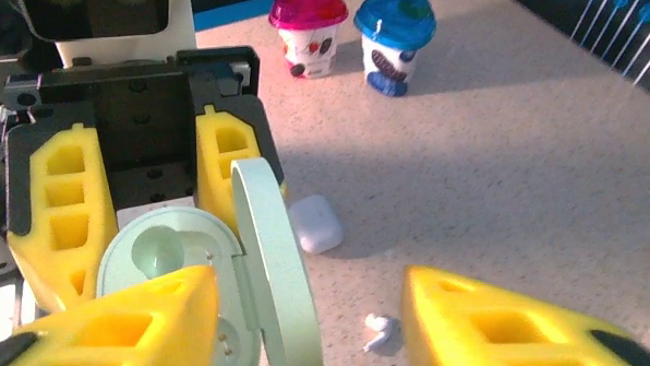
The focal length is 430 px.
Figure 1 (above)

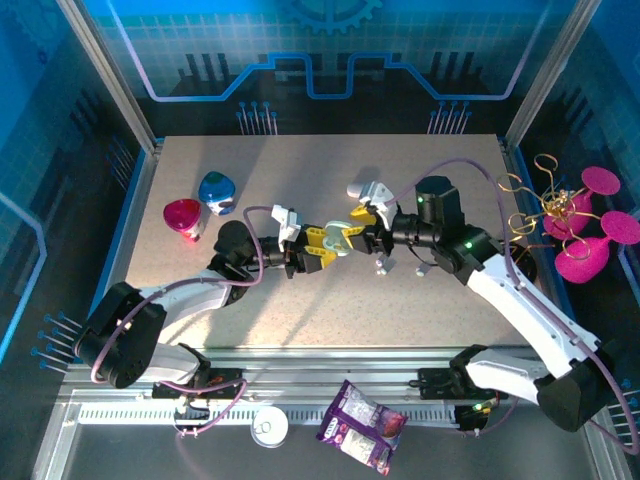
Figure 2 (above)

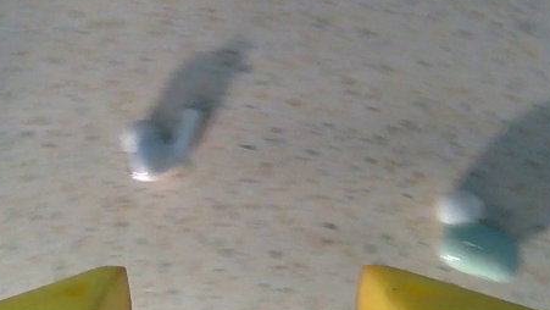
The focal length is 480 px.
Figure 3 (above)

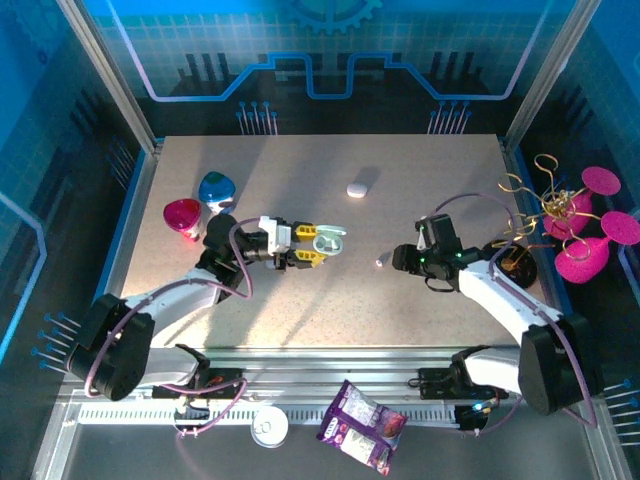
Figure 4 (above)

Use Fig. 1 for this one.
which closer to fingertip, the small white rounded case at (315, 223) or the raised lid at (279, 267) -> The raised lid is the closer one.
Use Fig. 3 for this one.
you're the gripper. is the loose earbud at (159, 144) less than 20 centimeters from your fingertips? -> Yes
